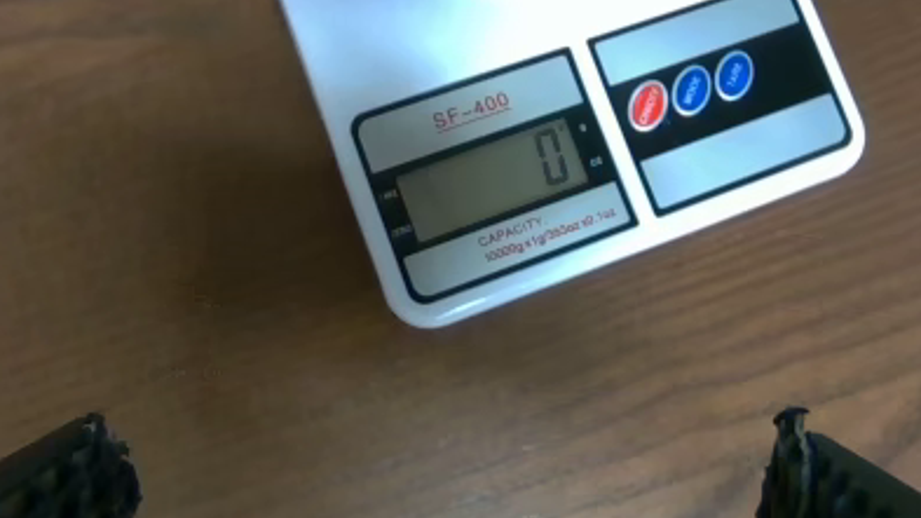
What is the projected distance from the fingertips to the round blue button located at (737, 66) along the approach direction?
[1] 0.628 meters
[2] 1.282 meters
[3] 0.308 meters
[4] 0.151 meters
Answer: [4]
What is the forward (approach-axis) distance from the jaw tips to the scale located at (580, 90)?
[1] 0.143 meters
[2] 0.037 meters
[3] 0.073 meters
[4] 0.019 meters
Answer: [1]
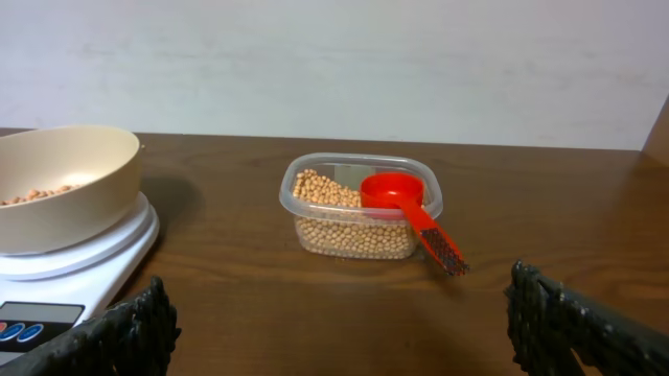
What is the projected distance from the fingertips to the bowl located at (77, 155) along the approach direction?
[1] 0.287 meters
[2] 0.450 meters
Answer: [1]
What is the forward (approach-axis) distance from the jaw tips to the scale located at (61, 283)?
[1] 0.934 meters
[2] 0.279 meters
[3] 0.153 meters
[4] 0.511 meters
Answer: [3]
